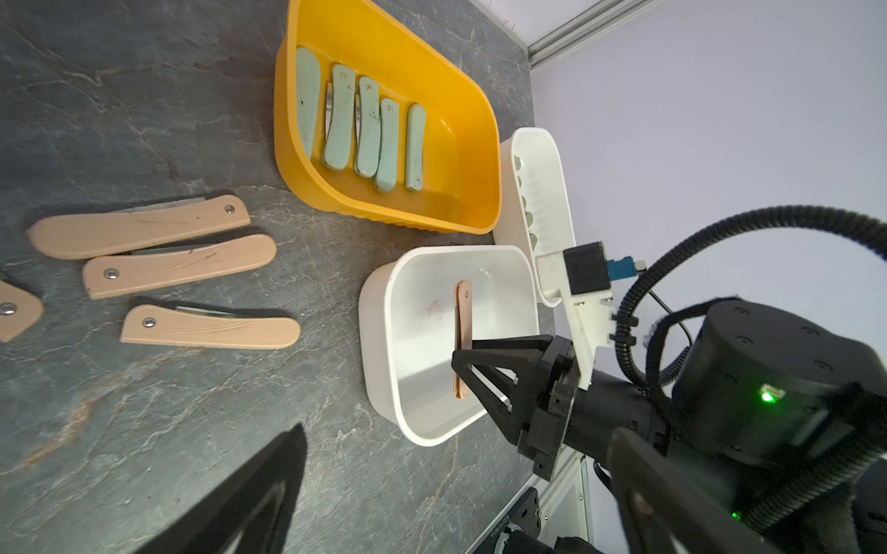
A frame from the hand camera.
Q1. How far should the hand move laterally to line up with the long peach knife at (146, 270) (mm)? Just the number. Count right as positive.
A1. -182

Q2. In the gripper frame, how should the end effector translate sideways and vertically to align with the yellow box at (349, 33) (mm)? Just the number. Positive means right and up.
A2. [-85, 140]

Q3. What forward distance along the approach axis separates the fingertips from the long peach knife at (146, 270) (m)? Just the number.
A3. 0.107

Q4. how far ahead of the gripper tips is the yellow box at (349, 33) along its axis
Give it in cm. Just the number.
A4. 26.9

